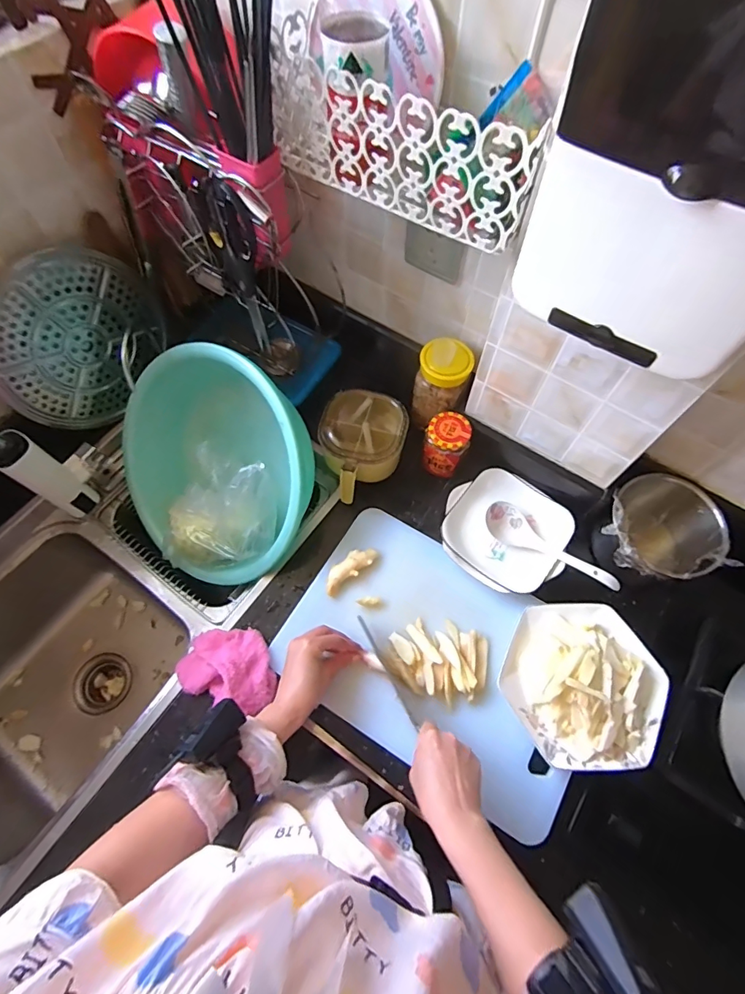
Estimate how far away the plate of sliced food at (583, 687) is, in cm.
62.6
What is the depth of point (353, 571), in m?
0.701
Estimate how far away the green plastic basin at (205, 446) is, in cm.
75.8
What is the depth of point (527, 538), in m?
0.700
